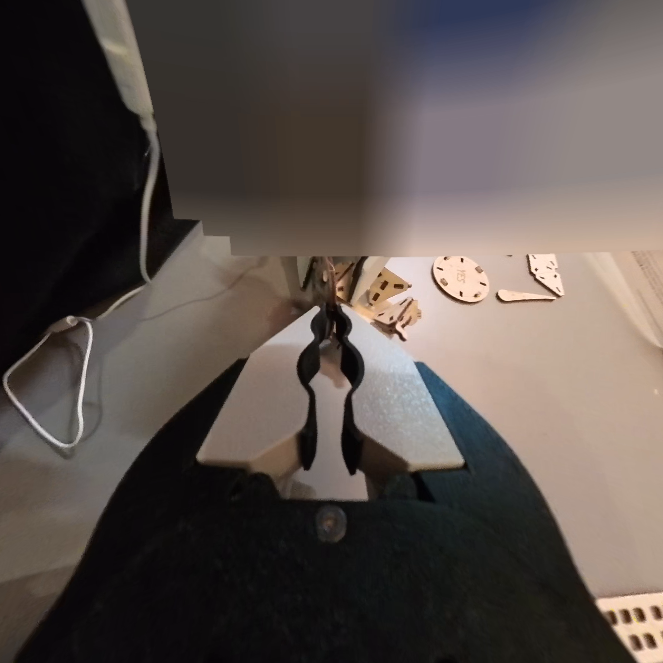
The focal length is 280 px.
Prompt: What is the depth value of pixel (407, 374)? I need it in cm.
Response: 8.9

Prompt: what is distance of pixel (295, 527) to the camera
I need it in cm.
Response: 4.9

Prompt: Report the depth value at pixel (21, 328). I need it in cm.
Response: 14.0

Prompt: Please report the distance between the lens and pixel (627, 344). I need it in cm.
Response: 24.9

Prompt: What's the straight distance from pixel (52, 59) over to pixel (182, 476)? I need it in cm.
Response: 13.4

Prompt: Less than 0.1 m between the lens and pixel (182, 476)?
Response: yes

